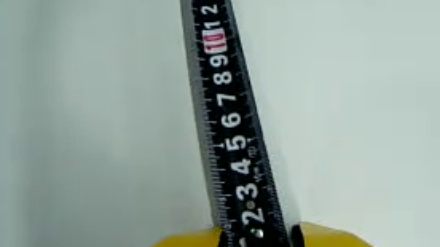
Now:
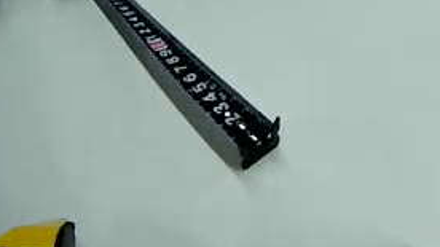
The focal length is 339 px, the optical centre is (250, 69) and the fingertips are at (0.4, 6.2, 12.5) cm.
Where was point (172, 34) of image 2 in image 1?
[235, 27]
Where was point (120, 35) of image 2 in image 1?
out of view
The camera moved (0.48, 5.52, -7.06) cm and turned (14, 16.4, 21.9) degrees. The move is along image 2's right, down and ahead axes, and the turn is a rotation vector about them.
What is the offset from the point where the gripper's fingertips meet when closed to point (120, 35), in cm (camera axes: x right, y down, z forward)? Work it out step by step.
Match in image 1: out of view, so can't triangulate
Depth ~ 24.2 cm
Right of the camera ~ -9.8 cm
Down from the camera ~ -2.5 cm
Offset = (right, down, depth) - fingertips = (-9.8, -2.5, 24.2) - (0.4, 6.2, 12.5) = (-10.2, -8.7, 11.7) cm
Between the fingers? no
